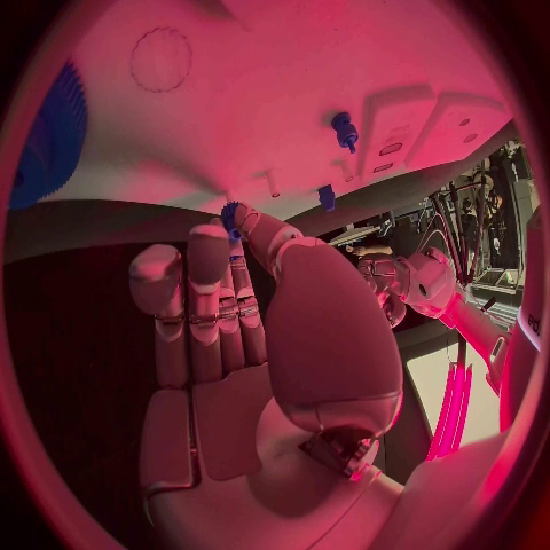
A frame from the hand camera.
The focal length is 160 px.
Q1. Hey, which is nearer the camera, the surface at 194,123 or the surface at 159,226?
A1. The surface at 194,123 is the nearer one.

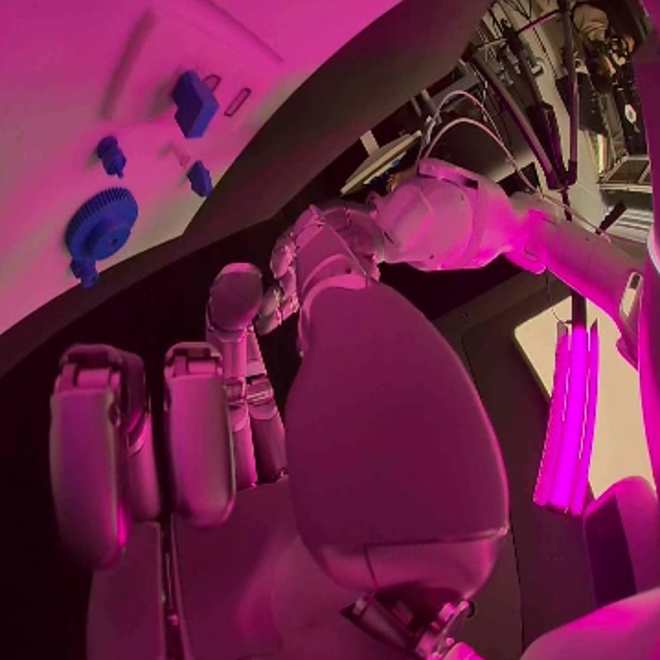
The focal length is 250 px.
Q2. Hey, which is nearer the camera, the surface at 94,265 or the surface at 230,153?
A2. The surface at 94,265 is the nearer one.

